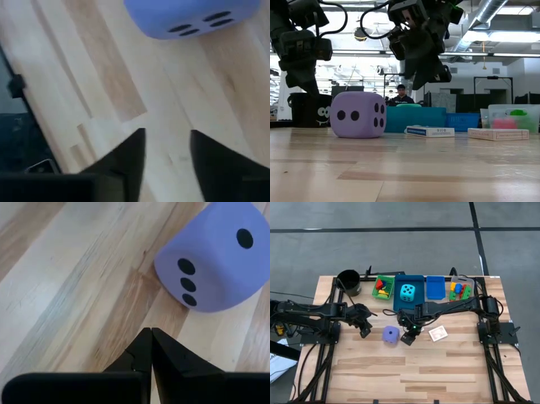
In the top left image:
Horizontally, the die near x=193, y=14 is offset from the gripper to the right.
For the arm to point straight at the die near x=193, y=14, its up/down shift in the gripper's own frame is 67 mm up.
Measured along the approach axis, the fingertips are short of the die near x=193, y=14 by 21 mm.
